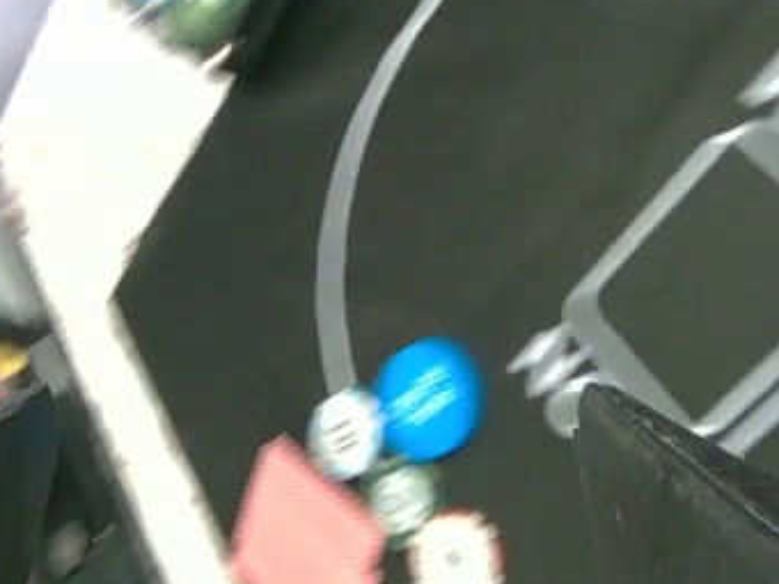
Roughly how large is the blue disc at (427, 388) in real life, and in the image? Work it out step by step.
Physical span ≈ 5.0 cm
Edge pixels: (418, 343), (442, 455)
Span in pixels = √((442 − 418)² + (455 − 343)²) = 115 px
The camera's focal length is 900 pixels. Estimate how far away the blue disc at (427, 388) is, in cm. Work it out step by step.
Distance = focal length × physical span / span in pixels = 900 × 5.0 / 115 = 39.1 cm
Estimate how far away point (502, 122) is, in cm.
38.0
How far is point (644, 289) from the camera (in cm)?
33.0
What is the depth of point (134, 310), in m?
0.574
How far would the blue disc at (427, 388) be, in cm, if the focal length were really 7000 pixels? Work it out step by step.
Distance = focal length × physical span / span in pixels = 7000 × 5.0 / 115 = 304.3 cm
